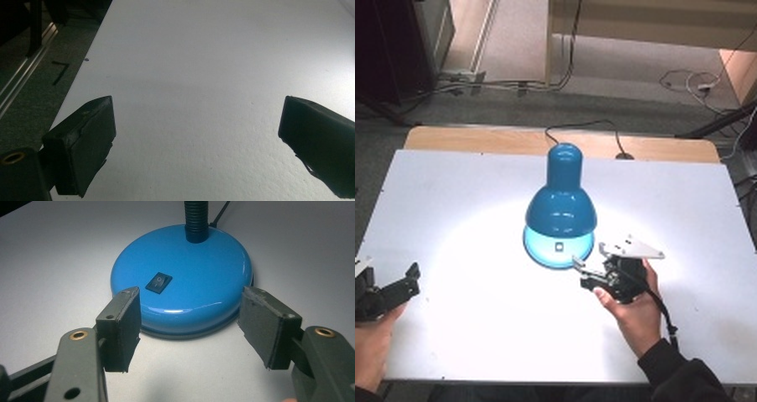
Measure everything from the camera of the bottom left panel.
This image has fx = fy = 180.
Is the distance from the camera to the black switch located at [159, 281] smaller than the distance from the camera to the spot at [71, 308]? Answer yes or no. yes
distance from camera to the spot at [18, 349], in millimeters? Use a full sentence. The camera is separated from the spot at [18, 349] by 162 mm.
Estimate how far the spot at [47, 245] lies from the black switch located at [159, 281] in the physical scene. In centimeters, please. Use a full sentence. In the real scene, the black switch located at [159, 281] and the spot at [47, 245] are separated by 21.2 cm, point to point.
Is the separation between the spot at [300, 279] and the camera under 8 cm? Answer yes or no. no
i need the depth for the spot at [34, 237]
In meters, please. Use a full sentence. Measured from the camera, the spot at [34, 237] is 0.282 m away.
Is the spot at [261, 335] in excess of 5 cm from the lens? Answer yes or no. yes
